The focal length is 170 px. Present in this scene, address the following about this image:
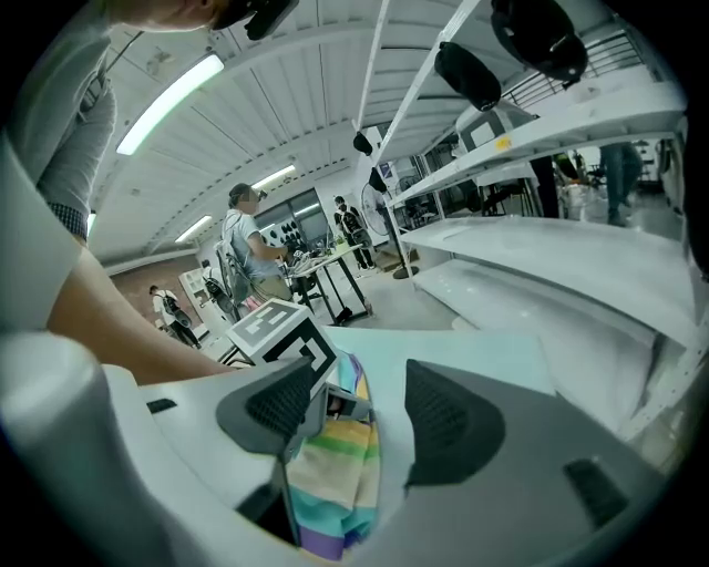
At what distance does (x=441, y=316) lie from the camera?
1.290m

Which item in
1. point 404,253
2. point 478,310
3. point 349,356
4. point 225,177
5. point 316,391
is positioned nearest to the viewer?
point 316,391

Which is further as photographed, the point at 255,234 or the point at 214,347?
the point at 214,347

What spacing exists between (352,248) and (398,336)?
1205 mm

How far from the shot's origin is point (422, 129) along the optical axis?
2.995 feet

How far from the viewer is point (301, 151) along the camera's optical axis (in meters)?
2.813

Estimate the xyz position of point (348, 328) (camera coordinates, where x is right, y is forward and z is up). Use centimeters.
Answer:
(-2.2, 45.1, -13.5)

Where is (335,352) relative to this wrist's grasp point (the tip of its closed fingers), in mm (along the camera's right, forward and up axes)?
(-13, 44, -17)

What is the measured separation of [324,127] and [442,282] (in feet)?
10.538

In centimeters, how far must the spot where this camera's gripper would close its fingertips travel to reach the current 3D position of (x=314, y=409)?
8.6

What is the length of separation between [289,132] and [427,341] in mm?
3382

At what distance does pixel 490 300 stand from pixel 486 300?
0.022 m

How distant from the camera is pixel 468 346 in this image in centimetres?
24.4

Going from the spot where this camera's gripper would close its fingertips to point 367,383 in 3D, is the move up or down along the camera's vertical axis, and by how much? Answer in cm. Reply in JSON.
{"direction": "down", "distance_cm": 12.9}

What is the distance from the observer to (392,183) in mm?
4455

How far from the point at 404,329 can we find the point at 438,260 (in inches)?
57.67

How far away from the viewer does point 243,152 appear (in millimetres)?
2041

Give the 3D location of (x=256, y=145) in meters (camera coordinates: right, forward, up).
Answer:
(-1.641, 2.064, 2.199)

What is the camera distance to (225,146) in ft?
5.550

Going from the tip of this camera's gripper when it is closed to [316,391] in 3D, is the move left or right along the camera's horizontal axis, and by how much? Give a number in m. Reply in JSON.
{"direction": "left", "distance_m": 0.029}

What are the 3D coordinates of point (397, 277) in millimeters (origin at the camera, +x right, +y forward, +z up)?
(602, 2439, 31)

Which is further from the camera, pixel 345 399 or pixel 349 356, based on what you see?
pixel 349 356

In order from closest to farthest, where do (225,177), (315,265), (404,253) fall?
(315,265), (404,253), (225,177)

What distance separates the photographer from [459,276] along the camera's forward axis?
1395 millimetres

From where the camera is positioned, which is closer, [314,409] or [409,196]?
[314,409]

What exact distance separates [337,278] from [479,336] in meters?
3.530

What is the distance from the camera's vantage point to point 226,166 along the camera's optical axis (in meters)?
2.140
